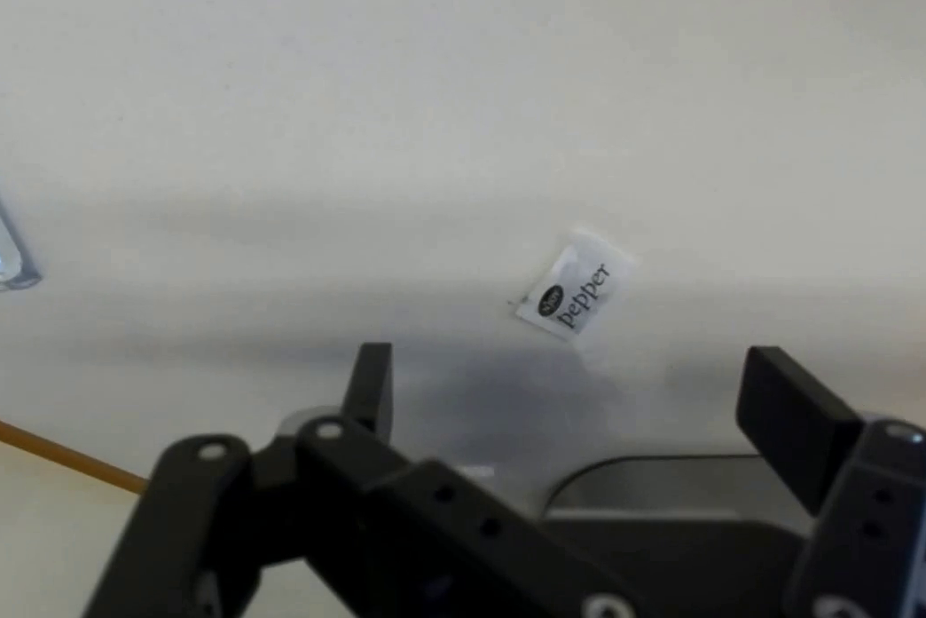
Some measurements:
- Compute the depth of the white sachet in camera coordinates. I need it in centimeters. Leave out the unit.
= 23
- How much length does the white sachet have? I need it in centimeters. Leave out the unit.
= 4
